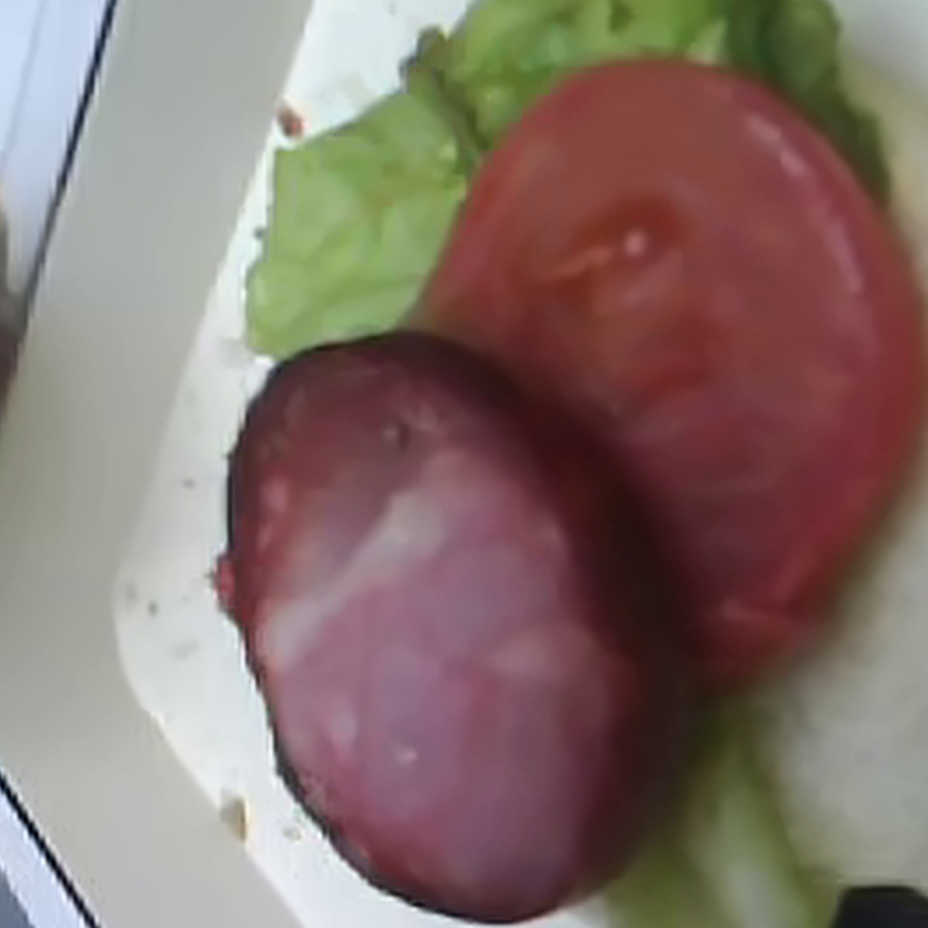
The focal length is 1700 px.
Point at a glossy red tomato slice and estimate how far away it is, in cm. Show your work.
Location: (723, 341)
Edges: (531, 109), (866, 540)
Span in the image = sqrt((866 - 531)^2 + (540 - 109)^2) = 546 px
Physical span ≈ 4.9 cm
Distance = focal length * physical span / span in the image = 1700 * 4.9 / 546 = 15.3 cm
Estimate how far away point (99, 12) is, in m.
0.222
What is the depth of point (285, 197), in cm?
20.0
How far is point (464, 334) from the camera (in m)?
0.165
